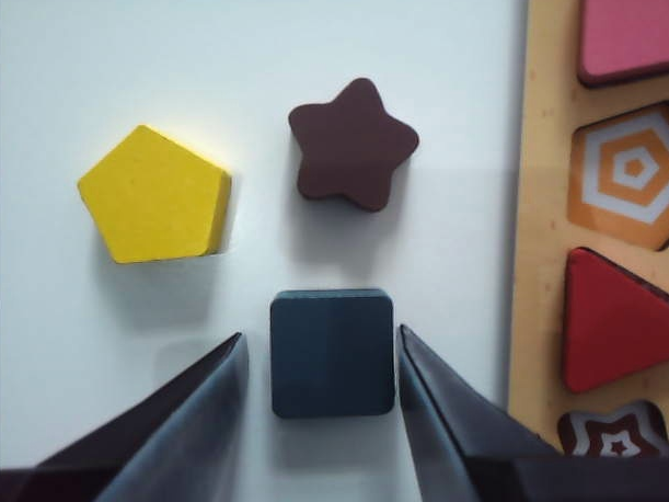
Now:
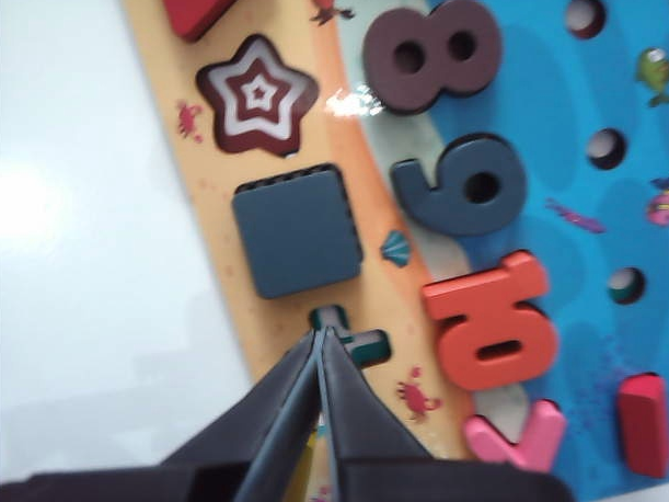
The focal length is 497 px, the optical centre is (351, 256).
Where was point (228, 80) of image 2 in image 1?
[587, 426]
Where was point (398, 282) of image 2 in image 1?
out of view
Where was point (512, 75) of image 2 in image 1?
out of view
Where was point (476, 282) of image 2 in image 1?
out of view
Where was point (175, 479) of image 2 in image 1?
on the gripper
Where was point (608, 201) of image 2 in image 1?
out of view
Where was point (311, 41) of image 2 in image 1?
out of view
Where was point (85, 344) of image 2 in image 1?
out of view
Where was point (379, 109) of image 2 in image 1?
out of view
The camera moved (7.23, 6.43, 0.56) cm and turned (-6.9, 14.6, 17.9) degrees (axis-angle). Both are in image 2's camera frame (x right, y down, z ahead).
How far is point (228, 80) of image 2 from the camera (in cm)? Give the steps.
Match in image 1: (587, 426)
Lens distortion: small
With the camera's turn undone = (587, 426) rotated by (6.9, -14.6, -17.9) degrees = (470, 298)
Parallax in x = 470 - 228 = 242 px
Pixels from centre = 470 - 351 = 119 px
Depth = (focal length × move right - pixels from centre × move ahead) / parallax = (497 × 7.23 - 119 × 0.56) / 242 = (3593.31 - 66.64) / 242 = 3526.67 / 242 = 14.6 cm
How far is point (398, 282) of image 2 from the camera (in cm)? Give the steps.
Match in image 1: out of view, so can't triangulate
Estimated depth ≈ 15.9 cm
